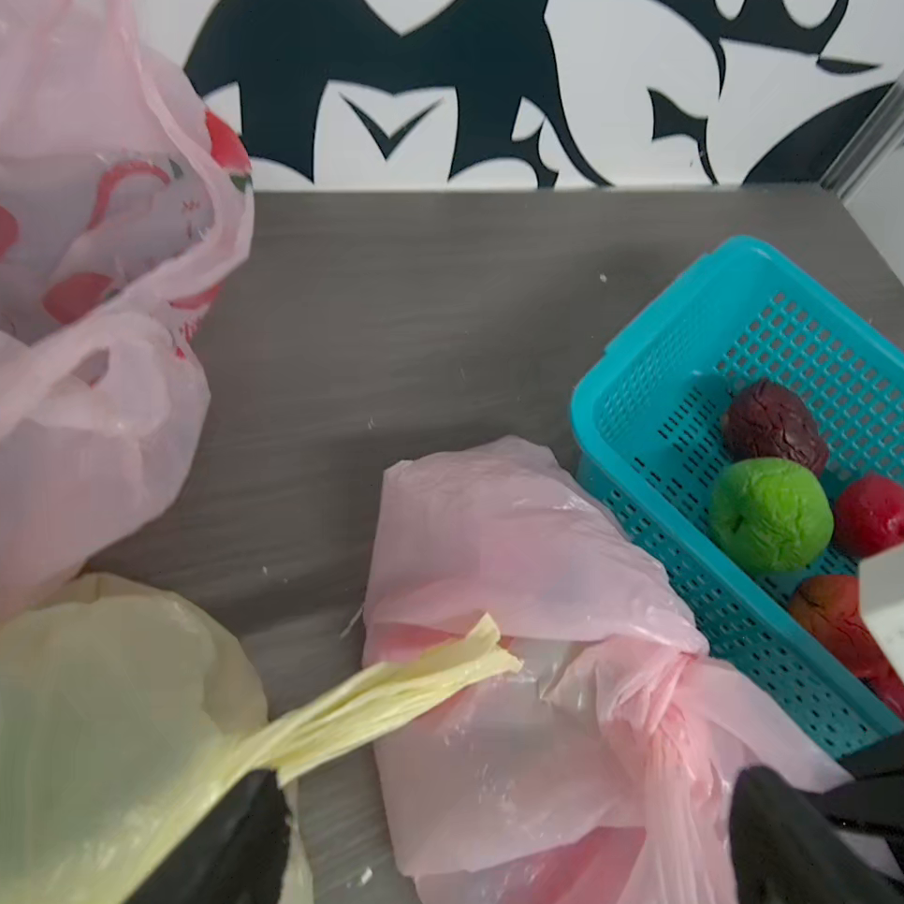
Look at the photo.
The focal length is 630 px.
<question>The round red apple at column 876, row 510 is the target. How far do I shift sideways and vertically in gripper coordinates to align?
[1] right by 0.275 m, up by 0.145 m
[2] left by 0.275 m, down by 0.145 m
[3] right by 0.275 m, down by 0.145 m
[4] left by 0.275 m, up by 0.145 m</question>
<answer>[3] right by 0.275 m, down by 0.145 m</answer>
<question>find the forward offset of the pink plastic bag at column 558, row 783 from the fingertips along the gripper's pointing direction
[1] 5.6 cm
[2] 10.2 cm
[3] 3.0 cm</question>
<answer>[2] 10.2 cm</answer>
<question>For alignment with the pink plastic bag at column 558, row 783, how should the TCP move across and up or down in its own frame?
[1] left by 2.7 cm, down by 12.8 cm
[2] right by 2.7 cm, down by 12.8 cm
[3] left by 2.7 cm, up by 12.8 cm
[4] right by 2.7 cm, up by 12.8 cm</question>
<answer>[2] right by 2.7 cm, down by 12.8 cm</answer>
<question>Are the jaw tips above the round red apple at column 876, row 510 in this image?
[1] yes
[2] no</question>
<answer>[2] no</answer>
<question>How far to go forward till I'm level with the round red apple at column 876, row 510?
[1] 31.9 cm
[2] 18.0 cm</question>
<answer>[1] 31.9 cm</answer>
